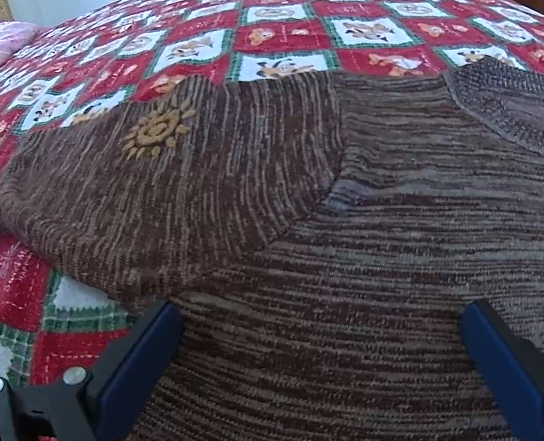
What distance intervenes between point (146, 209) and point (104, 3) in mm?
2220

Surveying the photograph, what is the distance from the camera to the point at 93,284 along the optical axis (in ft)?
0.426

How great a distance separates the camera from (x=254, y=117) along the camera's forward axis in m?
0.196

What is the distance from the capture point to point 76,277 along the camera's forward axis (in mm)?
134

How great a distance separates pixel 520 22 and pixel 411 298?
49.3 centimetres

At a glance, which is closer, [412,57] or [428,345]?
[428,345]

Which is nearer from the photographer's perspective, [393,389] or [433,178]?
[393,389]

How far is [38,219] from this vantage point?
15.5 cm

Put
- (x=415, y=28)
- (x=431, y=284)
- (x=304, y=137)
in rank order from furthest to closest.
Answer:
(x=415, y=28) → (x=304, y=137) → (x=431, y=284)

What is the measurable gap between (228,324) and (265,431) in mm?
39

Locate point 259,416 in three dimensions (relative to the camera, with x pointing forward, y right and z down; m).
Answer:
(0.091, -0.006, 0.060)

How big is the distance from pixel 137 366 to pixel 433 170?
0.478 ft

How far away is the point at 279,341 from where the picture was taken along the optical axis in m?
0.106

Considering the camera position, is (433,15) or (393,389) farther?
(433,15)

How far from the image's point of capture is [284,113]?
0.636 ft

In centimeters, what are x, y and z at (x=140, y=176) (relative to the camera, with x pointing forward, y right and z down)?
(17.6, -7.3, -2.4)

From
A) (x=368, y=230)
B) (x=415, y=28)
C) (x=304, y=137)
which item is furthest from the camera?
(x=415, y=28)

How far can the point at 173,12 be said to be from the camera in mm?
510

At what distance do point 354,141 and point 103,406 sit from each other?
0.157 metres

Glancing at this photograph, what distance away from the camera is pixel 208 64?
0.916 feet

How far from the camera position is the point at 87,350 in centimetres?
11.5

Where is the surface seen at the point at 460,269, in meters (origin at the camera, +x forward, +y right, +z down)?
(0.111, 0.070, 0.019)

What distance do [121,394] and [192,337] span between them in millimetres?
41
